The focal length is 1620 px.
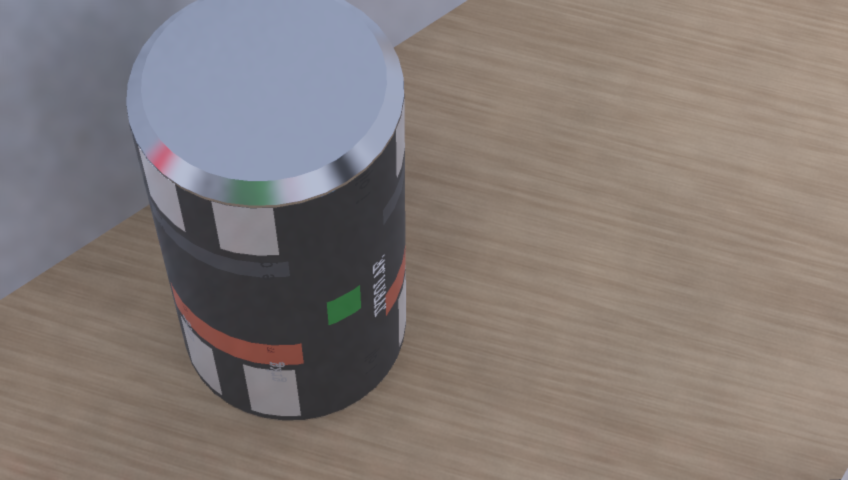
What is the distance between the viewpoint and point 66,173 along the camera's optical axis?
469 millimetres

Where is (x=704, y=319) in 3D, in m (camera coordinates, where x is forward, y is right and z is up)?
(0.489, 0.085, -0.024)

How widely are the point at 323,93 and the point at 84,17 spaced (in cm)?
8.4

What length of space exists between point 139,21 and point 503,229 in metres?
0.132

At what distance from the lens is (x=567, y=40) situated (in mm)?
545

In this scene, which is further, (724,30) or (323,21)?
(724,30)

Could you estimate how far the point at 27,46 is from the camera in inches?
16.53

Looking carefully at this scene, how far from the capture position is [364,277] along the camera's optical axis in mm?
414

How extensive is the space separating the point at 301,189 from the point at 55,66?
10.1cm

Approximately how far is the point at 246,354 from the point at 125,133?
8.5 cm

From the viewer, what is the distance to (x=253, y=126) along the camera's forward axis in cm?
37.5

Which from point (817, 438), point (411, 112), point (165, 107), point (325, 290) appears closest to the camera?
point (165, 107)

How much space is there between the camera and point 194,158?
0.370 m

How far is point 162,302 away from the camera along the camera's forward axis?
491 millimetres

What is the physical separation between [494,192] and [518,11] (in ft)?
0.244

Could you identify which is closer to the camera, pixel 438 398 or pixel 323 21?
pixel 323 21

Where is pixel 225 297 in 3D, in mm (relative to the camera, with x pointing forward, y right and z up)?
(409, -50, -14)

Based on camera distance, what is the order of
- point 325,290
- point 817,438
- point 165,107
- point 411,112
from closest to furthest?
1. point 165,107
2. point 325,290
3. point 817,438
4. point 411,112

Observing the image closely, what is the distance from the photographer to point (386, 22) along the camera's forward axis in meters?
0.529

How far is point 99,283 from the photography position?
49.4cm

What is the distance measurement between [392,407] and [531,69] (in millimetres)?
132

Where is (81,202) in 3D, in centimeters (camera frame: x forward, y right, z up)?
(48.4, -10.2, 1.1)

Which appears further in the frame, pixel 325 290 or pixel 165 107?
pixel 325 290
